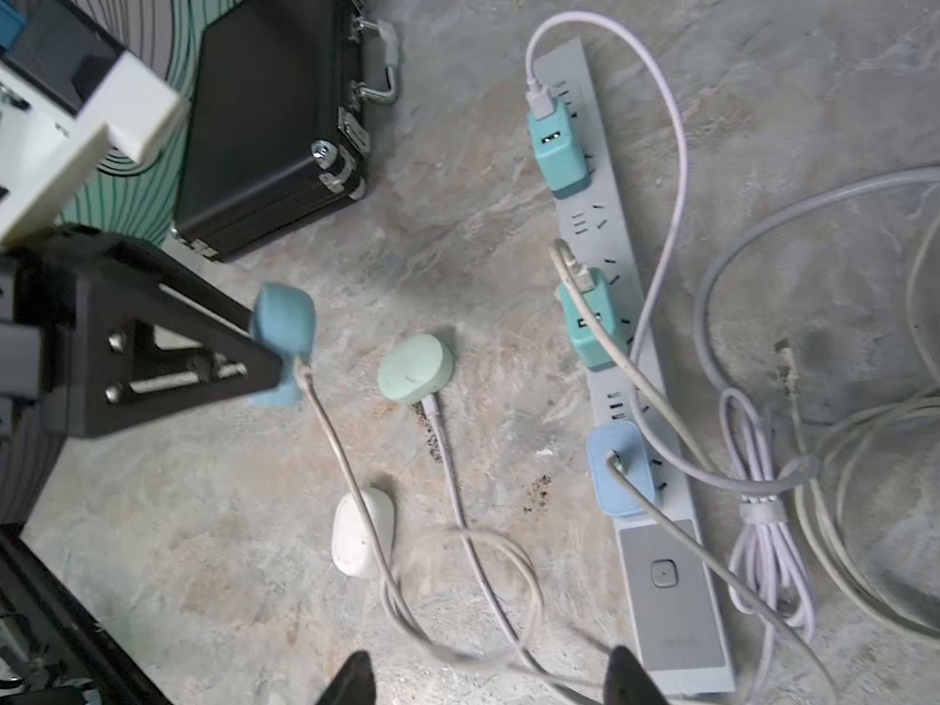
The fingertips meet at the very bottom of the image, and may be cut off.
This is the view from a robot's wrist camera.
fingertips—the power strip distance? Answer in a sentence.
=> Right now, the power strip is 19.2 cm from the gripper tips.
